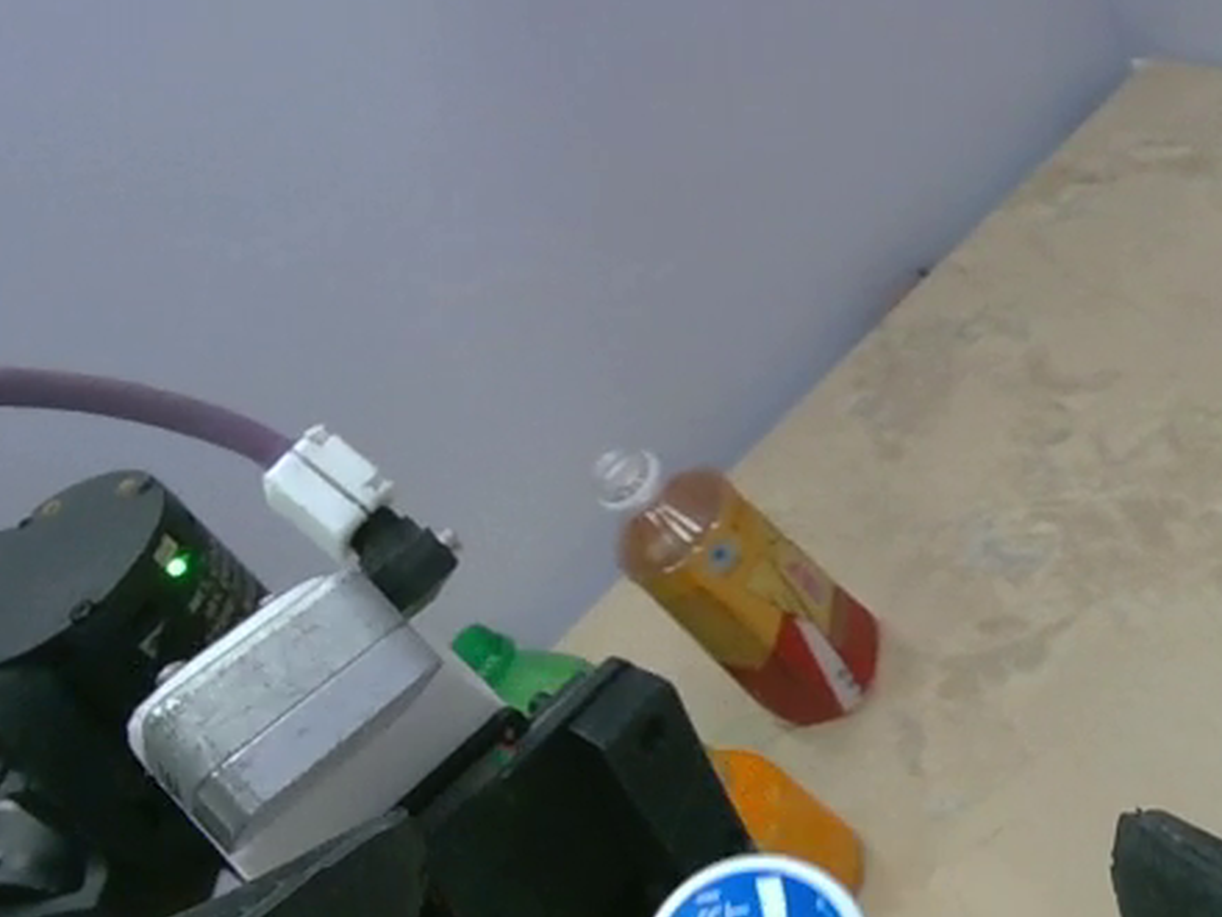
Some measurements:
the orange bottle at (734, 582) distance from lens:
0.556 m
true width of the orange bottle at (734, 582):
0.063 m
